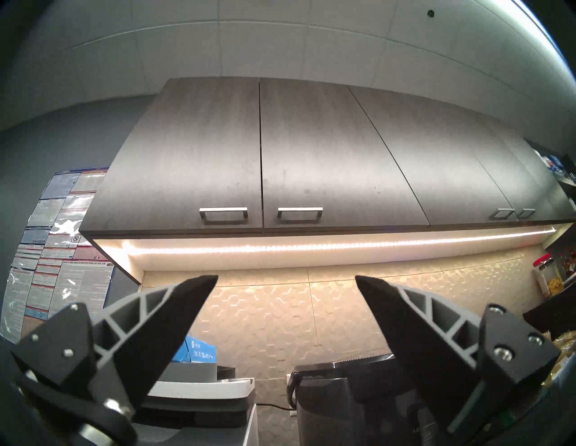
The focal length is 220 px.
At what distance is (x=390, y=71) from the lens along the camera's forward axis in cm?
165.9

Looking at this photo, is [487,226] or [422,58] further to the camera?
[422,58]

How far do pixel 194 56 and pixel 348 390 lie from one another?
1.967m

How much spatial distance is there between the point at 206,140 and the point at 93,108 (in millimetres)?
1652

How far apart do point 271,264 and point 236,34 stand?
1.579 m

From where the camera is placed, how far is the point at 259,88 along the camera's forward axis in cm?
94.1

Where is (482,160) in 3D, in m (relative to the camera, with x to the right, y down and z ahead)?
(0.879, -0.284, 0.842)

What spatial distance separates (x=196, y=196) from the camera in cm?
54.4

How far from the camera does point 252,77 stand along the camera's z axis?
1.017m

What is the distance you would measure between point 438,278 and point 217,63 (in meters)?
1.931

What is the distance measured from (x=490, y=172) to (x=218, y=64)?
181.3cm

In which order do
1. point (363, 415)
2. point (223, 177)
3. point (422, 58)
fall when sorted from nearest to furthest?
point (363, 415), point (223, 177), point (422, 58)

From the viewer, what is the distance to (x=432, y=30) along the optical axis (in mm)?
1352

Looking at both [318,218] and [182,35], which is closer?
[318,218]

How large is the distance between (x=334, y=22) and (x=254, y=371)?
203.9cm

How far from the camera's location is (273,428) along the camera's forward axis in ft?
1.736

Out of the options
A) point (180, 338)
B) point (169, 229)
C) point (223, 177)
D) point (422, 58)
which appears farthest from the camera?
point (422, 58)

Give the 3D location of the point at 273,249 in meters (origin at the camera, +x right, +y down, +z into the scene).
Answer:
(-0.041, 0.082, 0.669)

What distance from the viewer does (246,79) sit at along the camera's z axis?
39.25 inches

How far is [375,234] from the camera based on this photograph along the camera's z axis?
58.3 cm

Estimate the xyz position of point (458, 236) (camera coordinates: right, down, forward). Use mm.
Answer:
(594, 47, 689)

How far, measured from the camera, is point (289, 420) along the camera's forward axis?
547mm

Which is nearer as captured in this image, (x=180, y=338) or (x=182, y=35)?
(x=180, y=338)
